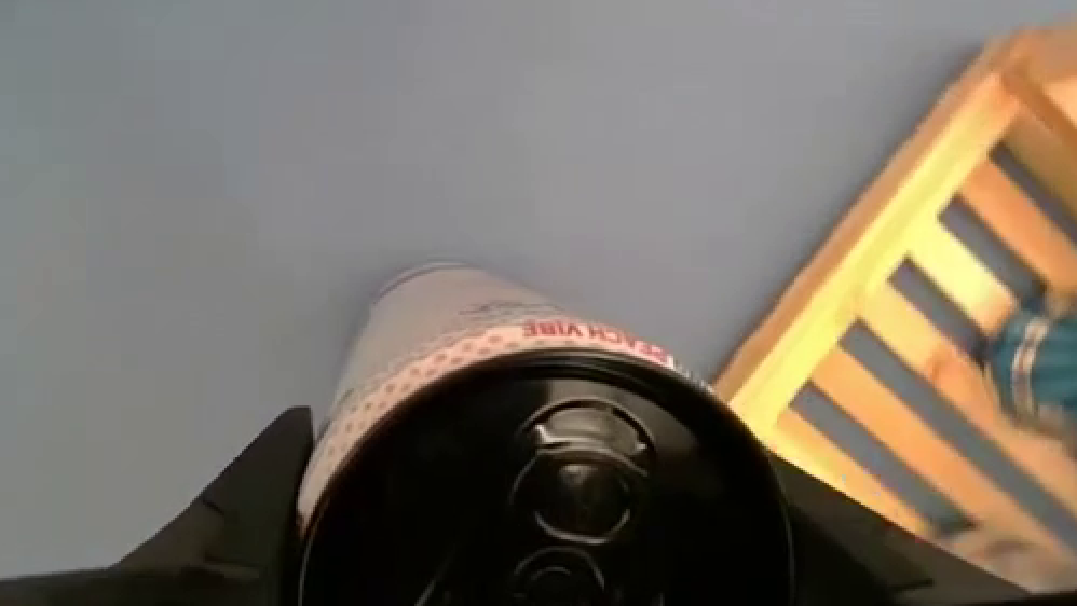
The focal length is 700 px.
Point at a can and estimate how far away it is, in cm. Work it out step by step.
Location: (540, 581)
Edges: (298, 498), (780, 498)
Apparent span = 780 − 298 = 482 px
True span ≈ 5.2 cm
Depth = focal length × true span ÷ apparent span = 700 × 5.2 ÷ 482 = 7.6 cm
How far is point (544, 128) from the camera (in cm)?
24.4
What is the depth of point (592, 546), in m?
0.075
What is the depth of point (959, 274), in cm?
24.7
